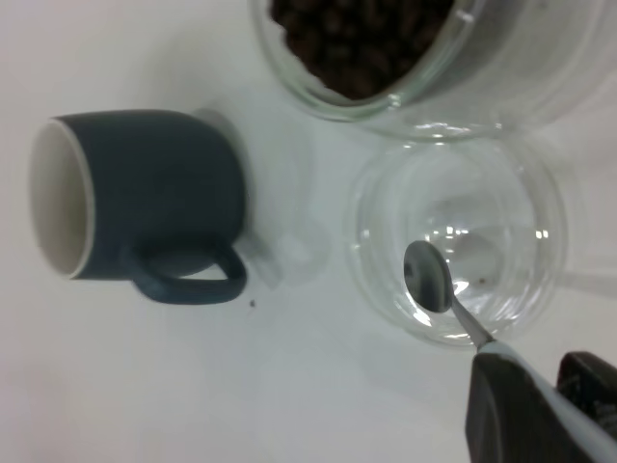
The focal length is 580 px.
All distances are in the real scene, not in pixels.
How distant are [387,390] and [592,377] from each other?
0.538 ft

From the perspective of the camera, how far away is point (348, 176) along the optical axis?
0.269 m

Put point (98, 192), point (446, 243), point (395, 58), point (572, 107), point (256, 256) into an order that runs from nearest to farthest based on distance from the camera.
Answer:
point (395, 58)
point (572, 107)
point (446, 243)
point (98, 192)
point (256, 256)

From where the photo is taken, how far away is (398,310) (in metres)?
0.258

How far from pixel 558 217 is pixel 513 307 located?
3.8 cm

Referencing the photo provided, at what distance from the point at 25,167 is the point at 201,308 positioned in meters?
0.278

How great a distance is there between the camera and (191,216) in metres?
0.290

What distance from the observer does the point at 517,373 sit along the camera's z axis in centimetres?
11.2

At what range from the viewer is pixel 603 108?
0.190 meters

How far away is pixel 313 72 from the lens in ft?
0.594

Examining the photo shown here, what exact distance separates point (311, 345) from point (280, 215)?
0.227 feet

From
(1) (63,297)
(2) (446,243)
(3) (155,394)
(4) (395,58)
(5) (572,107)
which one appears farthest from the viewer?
(1) (63,297)

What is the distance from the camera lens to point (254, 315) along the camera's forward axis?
330mm

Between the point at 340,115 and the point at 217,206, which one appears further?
the point at 217,206

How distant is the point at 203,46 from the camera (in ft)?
1.090

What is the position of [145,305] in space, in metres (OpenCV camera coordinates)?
(-0.112, 0.048, 0.415)

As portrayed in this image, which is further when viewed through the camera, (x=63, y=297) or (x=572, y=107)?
(x=63, y=297)

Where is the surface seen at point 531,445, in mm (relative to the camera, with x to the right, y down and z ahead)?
(34, 31, 89)

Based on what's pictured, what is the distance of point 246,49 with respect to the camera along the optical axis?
12.09 inches

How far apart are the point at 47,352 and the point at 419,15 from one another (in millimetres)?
501

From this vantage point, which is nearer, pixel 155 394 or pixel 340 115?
pixel 340 115

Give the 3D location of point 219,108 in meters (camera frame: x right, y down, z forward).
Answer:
(-0.047, -0.072, 0.330)

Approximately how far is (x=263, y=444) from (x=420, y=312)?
0.143 m
